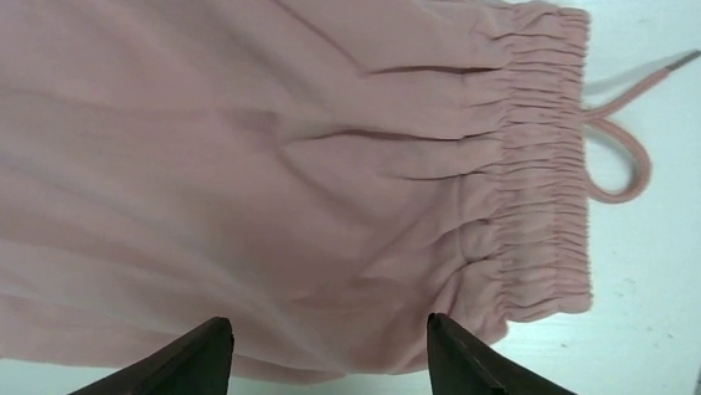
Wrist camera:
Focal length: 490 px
1. how much further does the gripper need to advance to be level with the pink cloth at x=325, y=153
(Unit: cm) No need to be exact. Write numbers in words.
eight centimetres
2. What's the horizontal offset of the drawstring from the tool tip in this view? (Unit: cm) No need to be exact. Write numbers in words.
right: twelve centimetres
3. how far ahead of the gripper tips is the drawstring along its axis
(Unit: cm) No need to be exact. Write numbers in words.
eleven centimetres
